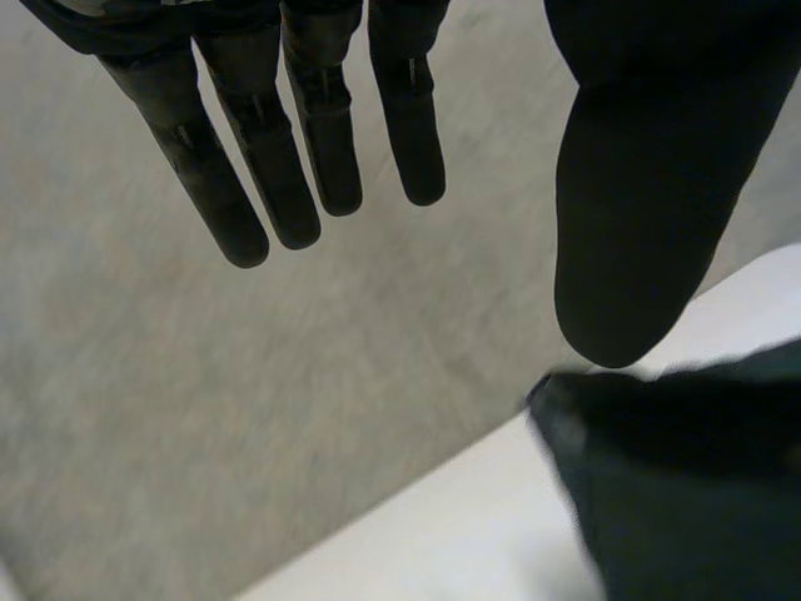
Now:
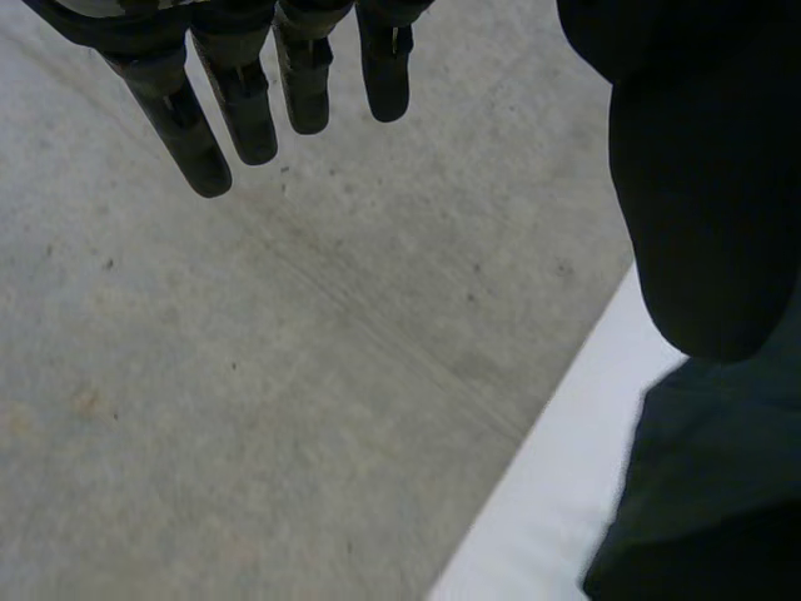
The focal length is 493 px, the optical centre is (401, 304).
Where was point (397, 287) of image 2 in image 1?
[432, 284]
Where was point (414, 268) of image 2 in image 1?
[452, 275]
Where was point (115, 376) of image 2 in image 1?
[200, 261]
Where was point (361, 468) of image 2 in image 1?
[347, 407]
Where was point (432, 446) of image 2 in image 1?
[406, 414]
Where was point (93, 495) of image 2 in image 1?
[152, 340]
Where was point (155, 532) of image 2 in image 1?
[184, 386]
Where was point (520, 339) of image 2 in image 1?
[508, 365]
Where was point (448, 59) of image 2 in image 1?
[552, 119]
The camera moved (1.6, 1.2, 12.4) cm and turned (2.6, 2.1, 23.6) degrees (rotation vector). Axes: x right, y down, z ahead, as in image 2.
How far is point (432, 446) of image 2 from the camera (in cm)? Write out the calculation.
Same point in image 1: (406, 414)
Lens distortion: small
With the camera's turn undone = (406, 414) rotated by (-2.6, -2.1, -23.6) degrees = (437, 429)
Parallax in y = 429 - 446 = -17 px
Pixels from centre = 429 - 304 = 125 px
Depth = (focal length * move down - pixels from centre * move ahead) / parallax = (493 * 1.2 - 125 * 12.4) / (-17) = (591.6 - 1550) / (-17) = -958.4 / (-17) = 56.4 cm
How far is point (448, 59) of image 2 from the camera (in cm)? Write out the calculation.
Same point in image 1: (552, 119)
Lens distortion: small
With the camera's turn undone = (552, 119) rotated by (-2.6, -2.1, -23.6) degrees = (451, 105)
Parallax in y = 105 - 59 = 46 px
Pixels from centre = 105 - 304 = -199 px
Depth = (focal length * move down - pixels from centre * move ahead) / parallax = (493 * 1.2 - (-199) * 12.4) / 46 = (591.6 - (-2467.6)) / 46 = 3059.2 / 46 = 66.5 cm
